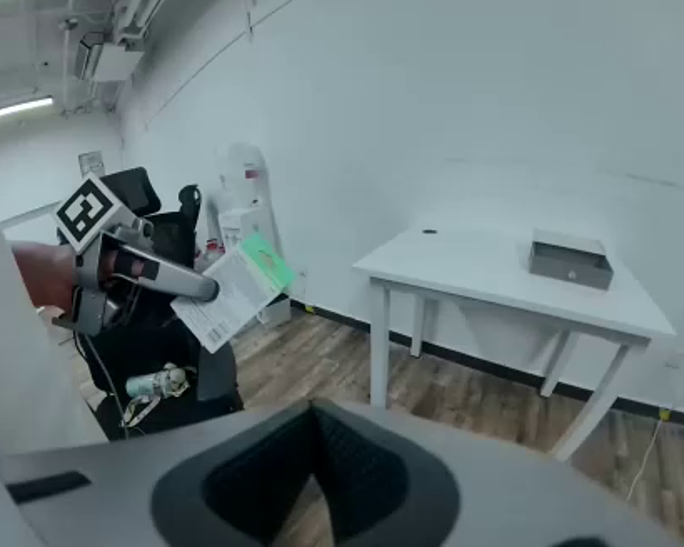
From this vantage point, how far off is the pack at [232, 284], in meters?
0.25 metres
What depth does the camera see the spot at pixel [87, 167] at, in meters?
2.53 metres
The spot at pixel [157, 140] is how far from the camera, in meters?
2.21 metres
